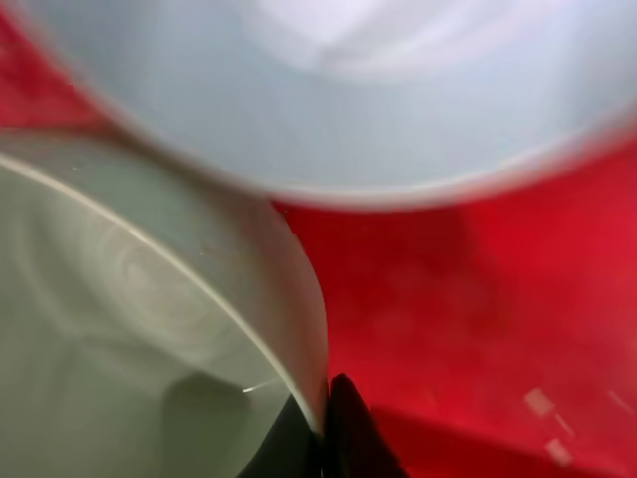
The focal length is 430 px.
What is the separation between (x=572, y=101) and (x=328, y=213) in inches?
2.68

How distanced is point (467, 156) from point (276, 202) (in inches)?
2.23

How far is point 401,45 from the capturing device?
10.1 centimetres

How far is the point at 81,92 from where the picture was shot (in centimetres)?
13.0

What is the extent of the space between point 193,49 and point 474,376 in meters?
0.132

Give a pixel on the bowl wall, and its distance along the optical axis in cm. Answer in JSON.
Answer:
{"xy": [76, 320], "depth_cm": 13.4}

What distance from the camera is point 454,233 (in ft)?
0.398

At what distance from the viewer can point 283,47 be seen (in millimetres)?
108

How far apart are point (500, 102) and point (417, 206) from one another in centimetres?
3.4

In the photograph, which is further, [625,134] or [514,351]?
[514,351]

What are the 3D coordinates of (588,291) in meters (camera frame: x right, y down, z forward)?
(0.075, 0.015, 0.119)

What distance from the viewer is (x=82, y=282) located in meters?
0.132

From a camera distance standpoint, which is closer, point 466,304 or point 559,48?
point 559,48

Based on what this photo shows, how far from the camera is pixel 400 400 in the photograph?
0.155 meters

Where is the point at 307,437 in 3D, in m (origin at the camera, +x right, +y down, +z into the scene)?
(-0.002, 0.031, 0.066)

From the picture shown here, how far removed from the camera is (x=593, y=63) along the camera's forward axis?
9.4cm

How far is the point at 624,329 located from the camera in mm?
121

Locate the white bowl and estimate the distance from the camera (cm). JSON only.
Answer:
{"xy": [368, 93], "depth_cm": 10.8}
